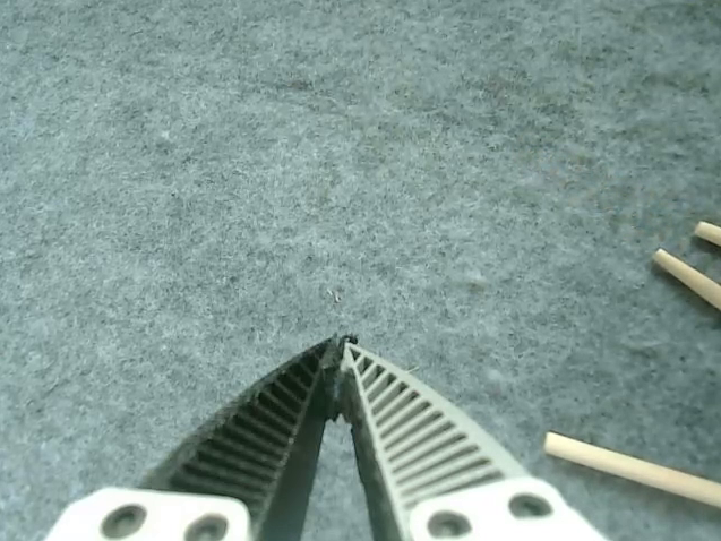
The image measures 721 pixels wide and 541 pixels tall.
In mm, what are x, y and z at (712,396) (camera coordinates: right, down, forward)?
(97, 35, 141)

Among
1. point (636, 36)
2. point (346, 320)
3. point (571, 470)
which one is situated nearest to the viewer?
point (571, 470)

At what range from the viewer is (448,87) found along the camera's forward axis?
0.627ft

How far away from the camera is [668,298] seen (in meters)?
0.152

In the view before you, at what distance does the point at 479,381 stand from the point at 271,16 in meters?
0.172

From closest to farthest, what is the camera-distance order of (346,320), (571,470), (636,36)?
1. (571,470)
2. (346,320)
3. (636,36)

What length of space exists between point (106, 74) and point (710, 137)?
9.21 inches

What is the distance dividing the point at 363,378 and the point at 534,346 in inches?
2.68

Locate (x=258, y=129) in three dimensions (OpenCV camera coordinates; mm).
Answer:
(-39, -54, 198)

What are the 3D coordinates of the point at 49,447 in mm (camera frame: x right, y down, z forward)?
(-100, 57, 164)

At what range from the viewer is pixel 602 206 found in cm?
16.5

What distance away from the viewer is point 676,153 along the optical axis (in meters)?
0.168

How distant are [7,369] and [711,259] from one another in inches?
9.09

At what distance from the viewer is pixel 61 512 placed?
0.156 meters

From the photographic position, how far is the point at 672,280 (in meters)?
0.154

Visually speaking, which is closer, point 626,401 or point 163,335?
point 626,401

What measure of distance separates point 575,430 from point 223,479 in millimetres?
103

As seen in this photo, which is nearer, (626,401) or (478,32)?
(626,401)

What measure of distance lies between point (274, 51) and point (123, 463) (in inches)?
6.41

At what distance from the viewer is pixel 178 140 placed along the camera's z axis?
0.661 ft

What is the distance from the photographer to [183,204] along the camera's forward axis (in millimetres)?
191

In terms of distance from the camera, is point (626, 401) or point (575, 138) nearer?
point (626, 401)

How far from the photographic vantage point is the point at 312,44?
0.209m
